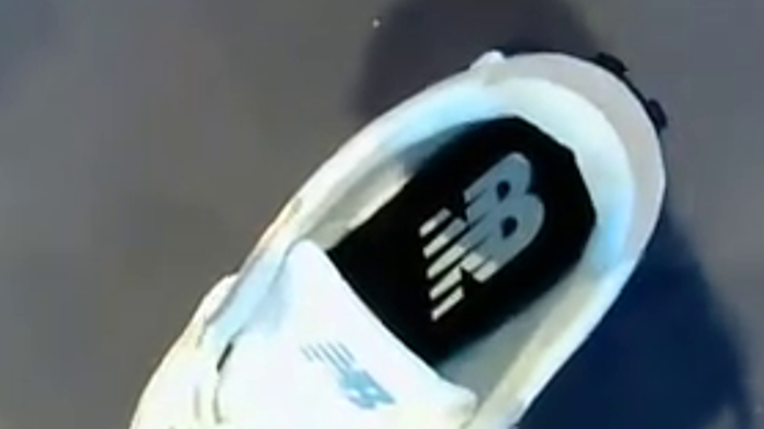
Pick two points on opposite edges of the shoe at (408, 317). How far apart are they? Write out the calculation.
Physical size ≈ 8.8 cm
Edges: (283, 207), (521, 416)
Apparent size = sqrt((521 - 283)^2 + (416 - 207)^2) = 317 px
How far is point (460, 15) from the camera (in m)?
0.230
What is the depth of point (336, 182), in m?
0.157
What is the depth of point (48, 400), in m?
0.266
